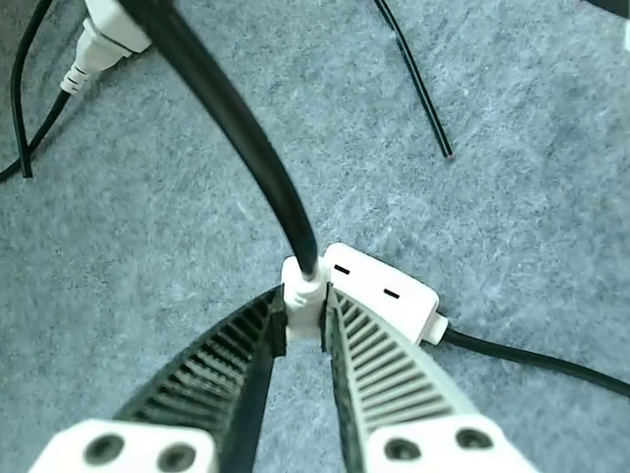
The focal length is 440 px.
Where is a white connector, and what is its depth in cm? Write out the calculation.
Location: (390, 293)
Endpoints: (327, 248), (444, 331)
Span in pixels = √((444 - 327)² + (331 - 248)²) = 143 px
Physical span ≈ 5.7 cm
Depth = focal length · physical span / span in pixels = 440 · 5.7 / 143 = 17.5 cm
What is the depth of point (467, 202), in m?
0.187
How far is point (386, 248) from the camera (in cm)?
19.4
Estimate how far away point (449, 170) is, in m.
0.190
